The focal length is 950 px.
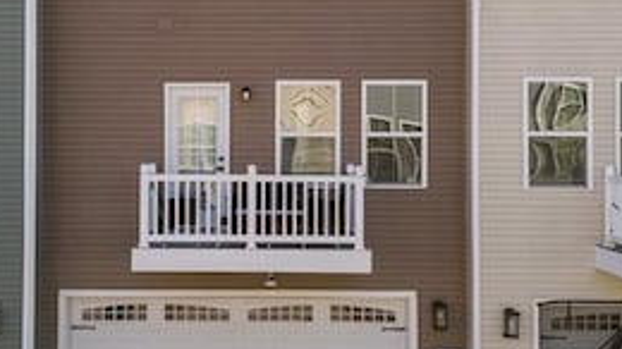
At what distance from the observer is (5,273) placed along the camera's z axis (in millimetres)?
11292

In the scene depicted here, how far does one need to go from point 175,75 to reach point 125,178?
1401 mm

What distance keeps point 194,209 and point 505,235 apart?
371cm

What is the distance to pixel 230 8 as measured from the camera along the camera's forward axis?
11549 mm

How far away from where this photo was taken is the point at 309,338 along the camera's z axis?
12008mm

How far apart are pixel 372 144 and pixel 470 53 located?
5.28 feet

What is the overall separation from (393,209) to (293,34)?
2.46m

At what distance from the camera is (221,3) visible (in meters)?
11.5

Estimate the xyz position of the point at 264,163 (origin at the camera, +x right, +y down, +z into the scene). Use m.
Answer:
(-0.58, -0.14, 11.70)

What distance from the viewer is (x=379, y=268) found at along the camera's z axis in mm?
11791

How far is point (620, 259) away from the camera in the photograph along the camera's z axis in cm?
1084

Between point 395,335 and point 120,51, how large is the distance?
4.87m

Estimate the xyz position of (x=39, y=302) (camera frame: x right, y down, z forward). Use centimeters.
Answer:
(-332, 156, 1161)

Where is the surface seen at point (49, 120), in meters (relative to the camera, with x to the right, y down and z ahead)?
(-3.22, -0.66, 11.52)

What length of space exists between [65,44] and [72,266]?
2728 millimetres

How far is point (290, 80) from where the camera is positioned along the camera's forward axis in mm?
11646

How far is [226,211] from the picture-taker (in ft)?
36.5

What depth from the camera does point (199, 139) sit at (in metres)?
11.7
